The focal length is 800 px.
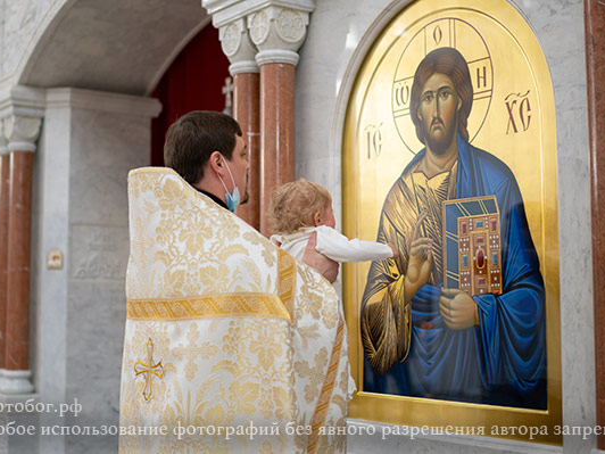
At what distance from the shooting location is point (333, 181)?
4.27m

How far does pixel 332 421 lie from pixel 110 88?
5.98m

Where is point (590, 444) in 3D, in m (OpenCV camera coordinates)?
(1.07, 0.81, 2.96)

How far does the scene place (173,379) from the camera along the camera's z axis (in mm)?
1933

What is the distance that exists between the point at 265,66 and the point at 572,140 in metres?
1.95

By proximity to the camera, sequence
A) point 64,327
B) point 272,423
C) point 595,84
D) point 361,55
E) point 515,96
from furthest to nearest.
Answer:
point 64,327 → point 361,55 → point 515,96 → point 595,84 → point 272,423

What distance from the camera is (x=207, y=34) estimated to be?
7034mm

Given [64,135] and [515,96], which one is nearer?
[515,96]

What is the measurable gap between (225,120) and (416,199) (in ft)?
6.40

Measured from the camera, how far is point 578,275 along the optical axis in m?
3.06

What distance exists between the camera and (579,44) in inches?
124

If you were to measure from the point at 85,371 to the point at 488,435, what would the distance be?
4.51 meters

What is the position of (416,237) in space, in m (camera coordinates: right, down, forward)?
(0.55, 0.05, 3.82)

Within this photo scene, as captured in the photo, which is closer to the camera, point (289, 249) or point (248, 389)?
point (248, 389)

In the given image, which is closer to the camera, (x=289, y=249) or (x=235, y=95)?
(x=289, y=249)

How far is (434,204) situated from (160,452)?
2113mm

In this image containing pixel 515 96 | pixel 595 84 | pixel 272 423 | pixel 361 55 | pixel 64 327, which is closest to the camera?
pixel 272 423

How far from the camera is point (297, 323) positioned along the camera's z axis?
6.41 feet

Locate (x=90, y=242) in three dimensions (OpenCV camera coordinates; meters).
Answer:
(-1.92, 0.14, 7.23)

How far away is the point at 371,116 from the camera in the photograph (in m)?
4.15

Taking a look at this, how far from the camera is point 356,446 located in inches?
159

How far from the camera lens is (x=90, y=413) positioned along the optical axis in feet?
22.9

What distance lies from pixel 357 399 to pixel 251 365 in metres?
2.33
